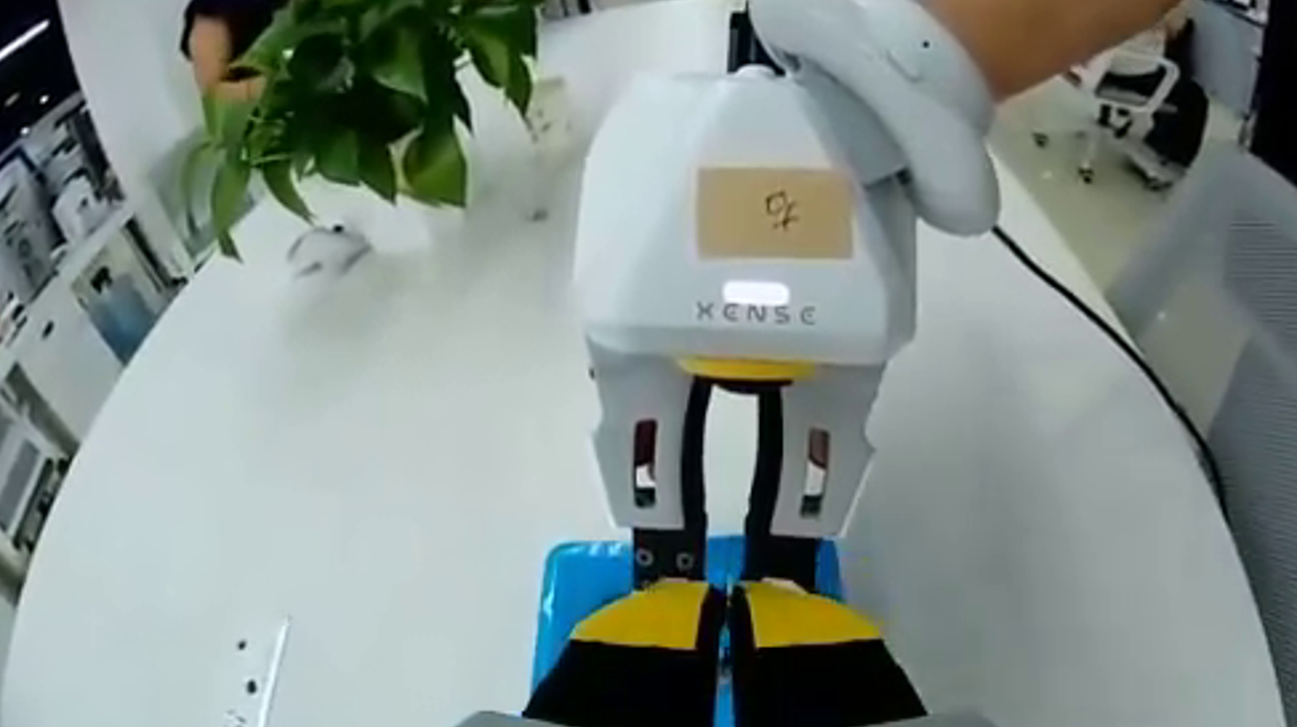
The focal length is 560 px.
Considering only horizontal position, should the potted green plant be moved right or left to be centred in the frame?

right

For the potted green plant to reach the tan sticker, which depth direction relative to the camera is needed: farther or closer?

closer

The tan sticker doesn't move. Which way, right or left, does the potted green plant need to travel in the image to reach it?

right

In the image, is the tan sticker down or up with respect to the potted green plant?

down

